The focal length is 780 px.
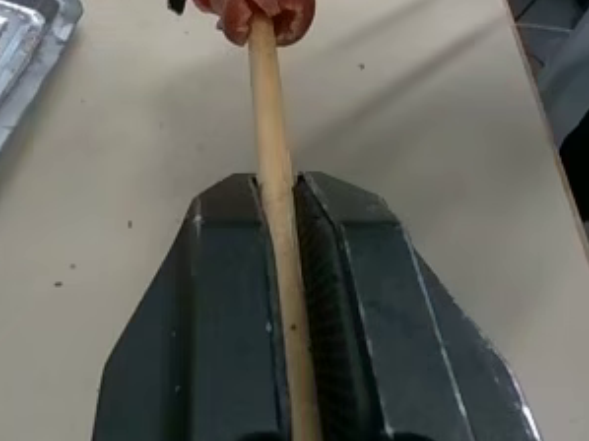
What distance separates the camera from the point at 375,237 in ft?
0.252

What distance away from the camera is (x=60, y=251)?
0.194 m

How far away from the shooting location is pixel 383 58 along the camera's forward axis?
1.067 ft

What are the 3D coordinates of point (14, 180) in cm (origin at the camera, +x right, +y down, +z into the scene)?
(-7.7, -1.1, 20.5)

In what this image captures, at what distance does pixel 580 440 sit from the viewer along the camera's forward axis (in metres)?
0.213

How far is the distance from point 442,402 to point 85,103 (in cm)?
19.8

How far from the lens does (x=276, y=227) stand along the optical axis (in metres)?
0.093

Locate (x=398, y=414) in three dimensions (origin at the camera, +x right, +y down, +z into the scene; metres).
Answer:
(0.008, 0.015, 0.062)

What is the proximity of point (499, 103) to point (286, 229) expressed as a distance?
25.5 cm

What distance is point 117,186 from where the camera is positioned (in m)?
0.217

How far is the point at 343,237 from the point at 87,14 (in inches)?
8.93

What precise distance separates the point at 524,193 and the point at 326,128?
0.248 ft

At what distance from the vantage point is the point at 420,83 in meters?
0.320

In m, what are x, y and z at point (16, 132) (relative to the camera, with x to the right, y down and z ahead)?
(-0.075, -0.023, 0.199)

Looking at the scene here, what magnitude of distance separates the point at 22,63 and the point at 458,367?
0.658 feet

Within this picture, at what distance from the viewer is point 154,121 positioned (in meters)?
0.244

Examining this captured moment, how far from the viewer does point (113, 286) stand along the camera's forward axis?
192 millimetres

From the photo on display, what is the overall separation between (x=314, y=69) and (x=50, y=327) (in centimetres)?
16.2
